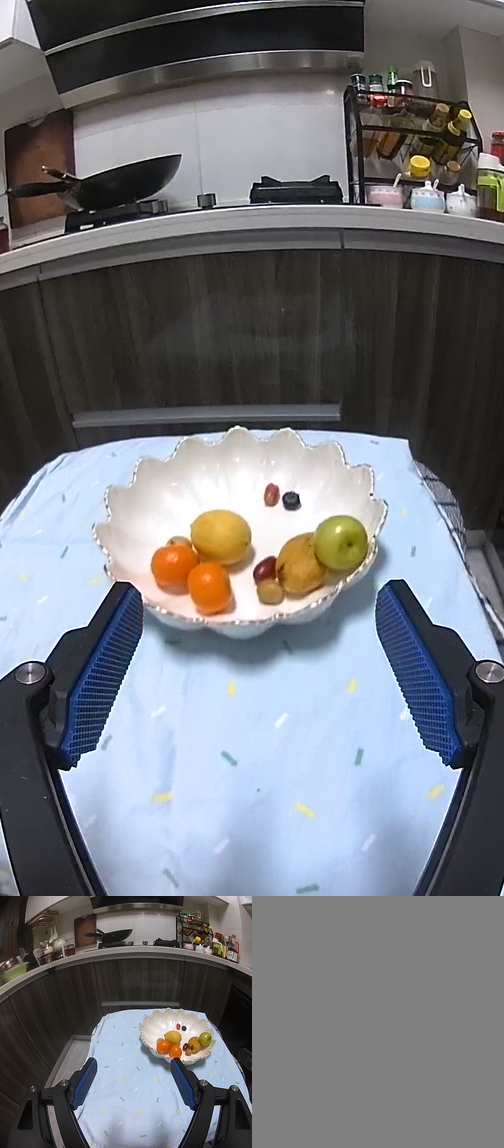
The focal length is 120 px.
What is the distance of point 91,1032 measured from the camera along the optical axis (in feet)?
3.486

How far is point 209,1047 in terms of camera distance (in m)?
0.322

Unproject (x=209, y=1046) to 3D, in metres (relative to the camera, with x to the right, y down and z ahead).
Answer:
(0.283, 0.082, 0.331)

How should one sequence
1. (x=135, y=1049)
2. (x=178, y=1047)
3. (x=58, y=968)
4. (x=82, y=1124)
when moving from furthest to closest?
(x=58, y=968)
(x=135, y=1049)
(x=178, y=1047)
(x=82, y=1124)

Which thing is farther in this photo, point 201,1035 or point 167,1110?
point 201,1035

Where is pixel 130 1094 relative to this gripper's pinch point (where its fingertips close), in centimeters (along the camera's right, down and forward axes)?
(0.1, 15.1, 14.9)

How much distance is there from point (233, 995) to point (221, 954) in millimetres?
422

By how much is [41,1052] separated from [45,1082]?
0.235 metres

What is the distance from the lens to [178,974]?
0.675 m

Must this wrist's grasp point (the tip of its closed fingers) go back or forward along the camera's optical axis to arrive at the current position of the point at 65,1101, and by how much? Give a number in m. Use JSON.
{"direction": "back", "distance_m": 0.074}

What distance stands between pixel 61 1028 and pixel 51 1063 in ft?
1.042

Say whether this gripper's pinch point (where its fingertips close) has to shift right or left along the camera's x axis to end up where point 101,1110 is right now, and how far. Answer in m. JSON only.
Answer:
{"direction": "left", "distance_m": 0.074}

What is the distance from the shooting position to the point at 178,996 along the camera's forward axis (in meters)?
0.762

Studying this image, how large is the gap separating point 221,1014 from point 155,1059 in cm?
79.0

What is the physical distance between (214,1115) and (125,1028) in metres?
0.466

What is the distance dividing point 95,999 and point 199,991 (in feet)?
2.508

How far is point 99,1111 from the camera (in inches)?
9.32

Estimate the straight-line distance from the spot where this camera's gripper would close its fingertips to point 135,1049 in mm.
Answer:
290

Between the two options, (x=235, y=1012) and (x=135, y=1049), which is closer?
(x=135, y=1049)

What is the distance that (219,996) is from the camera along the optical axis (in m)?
0.690

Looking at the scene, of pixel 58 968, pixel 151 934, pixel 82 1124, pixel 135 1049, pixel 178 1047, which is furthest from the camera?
pixel 151 934

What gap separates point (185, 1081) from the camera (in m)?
0.072

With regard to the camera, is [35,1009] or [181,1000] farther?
[181,1000]

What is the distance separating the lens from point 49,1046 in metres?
0.778

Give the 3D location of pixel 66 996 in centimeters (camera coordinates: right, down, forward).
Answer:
(-48.6, -21.4, 86.4)

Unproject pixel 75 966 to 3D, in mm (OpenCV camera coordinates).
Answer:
(-362, -389, 719)

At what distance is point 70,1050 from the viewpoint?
3.462 ft
